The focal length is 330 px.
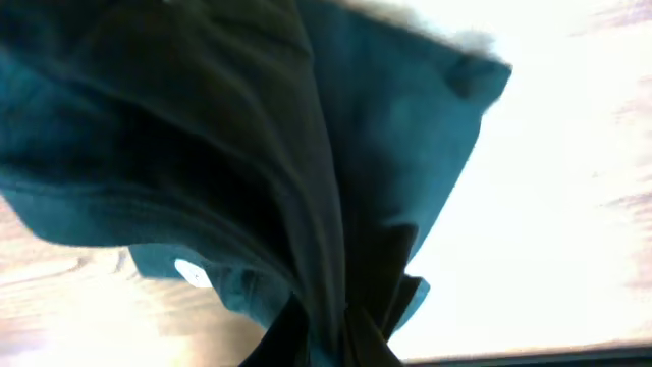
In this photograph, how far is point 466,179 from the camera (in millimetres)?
195

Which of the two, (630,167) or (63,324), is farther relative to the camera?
(63,324)

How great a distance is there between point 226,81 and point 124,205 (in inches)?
3.31

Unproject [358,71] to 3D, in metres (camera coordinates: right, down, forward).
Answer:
(0.014, -0.050, 0.146)

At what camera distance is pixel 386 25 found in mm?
145

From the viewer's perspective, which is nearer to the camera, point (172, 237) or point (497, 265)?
point (172, 237)

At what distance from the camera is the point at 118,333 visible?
32.4 centimetres

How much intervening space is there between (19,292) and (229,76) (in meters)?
0.31

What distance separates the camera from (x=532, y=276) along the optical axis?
24.2cm

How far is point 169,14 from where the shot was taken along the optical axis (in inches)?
5.38

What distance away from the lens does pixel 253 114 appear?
141 millimetres

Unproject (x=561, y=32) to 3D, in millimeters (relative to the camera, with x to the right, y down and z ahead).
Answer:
(104, -67, 145)

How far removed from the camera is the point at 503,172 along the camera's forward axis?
191 mm

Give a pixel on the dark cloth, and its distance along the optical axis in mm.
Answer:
[255,153], 140 mm

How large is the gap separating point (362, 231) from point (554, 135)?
115mm

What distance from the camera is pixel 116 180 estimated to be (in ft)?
0.53

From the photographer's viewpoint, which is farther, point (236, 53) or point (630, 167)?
point (630, 167)

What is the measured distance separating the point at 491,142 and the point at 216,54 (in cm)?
14.5
